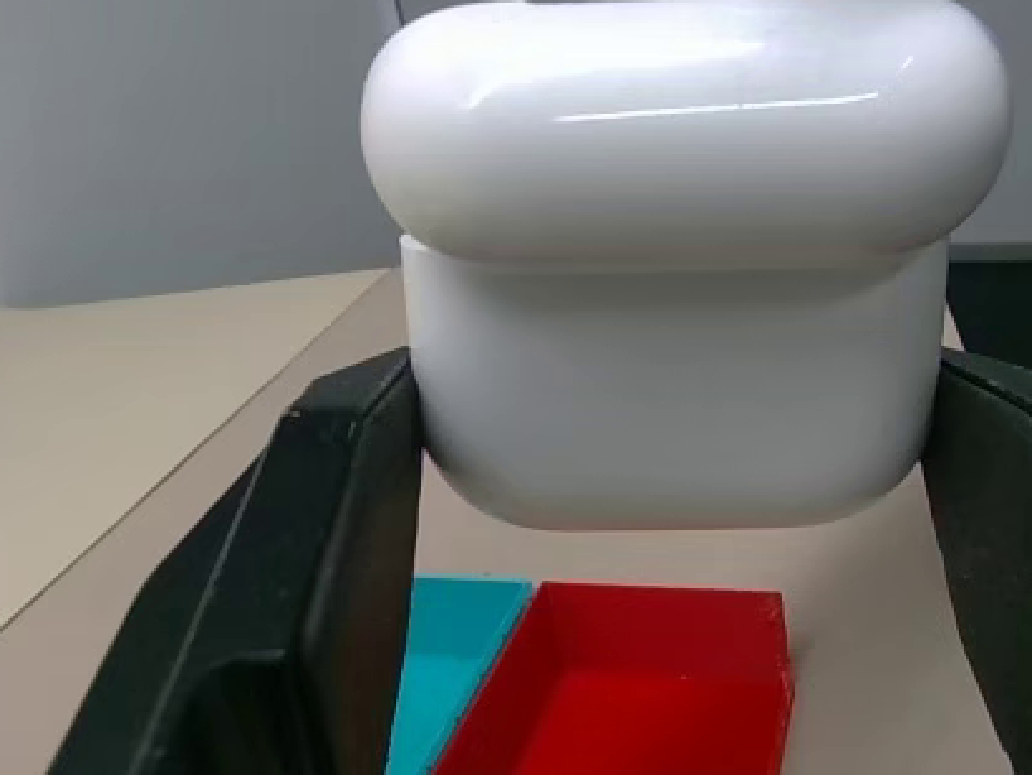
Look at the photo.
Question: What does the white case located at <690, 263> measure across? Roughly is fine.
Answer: 5 centimeters

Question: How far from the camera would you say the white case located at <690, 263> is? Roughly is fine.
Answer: 8 centimeters

